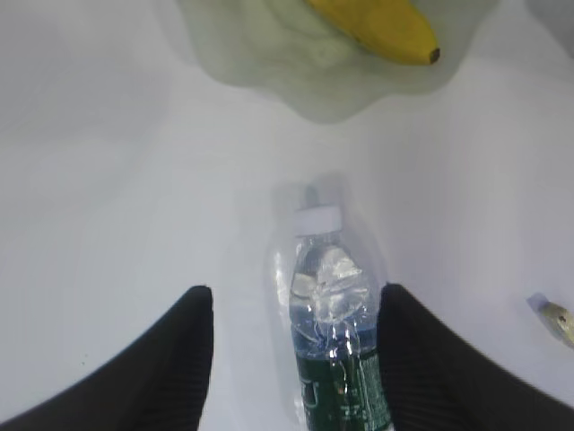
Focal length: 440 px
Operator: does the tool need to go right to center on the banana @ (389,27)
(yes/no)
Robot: yes
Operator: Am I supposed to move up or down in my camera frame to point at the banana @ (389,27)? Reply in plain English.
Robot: To point right at the banana @ (389,27), the image-frame shift for the gripper is up.
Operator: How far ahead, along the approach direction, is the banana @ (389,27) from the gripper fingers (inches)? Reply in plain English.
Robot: Along the tool axis, the banana @ (389,27) sits beyond the tool tip by 7.4in.
